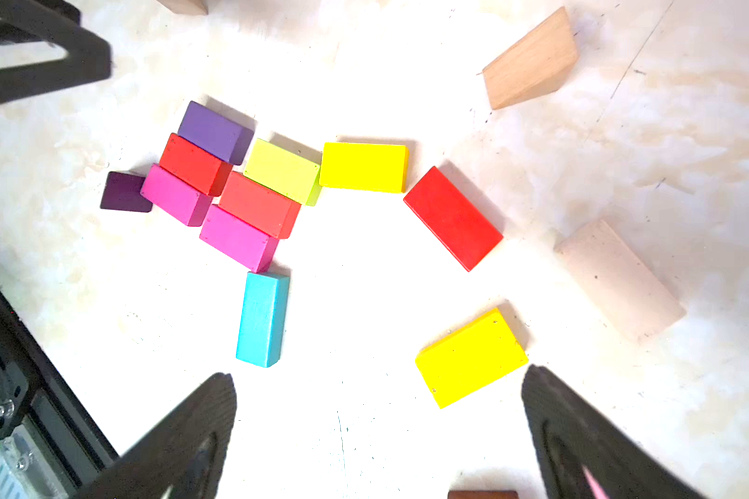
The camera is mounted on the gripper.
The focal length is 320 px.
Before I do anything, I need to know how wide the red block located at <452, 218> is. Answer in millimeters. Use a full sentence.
In reality, the red block located at <452, 218> is 30 mm wide.
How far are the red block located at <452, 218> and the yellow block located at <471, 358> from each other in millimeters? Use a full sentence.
Between the red block located at <452, 218> and the yellow block located at <471, 358>, the distance is 80 mm.
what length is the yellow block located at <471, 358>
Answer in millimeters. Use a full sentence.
Based on the photo, the length of the yellow block located at <471, 358> is estimated at 61 mm.
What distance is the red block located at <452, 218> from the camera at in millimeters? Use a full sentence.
The distance between the lens and the red block located at <452, 218> is 201 mm.
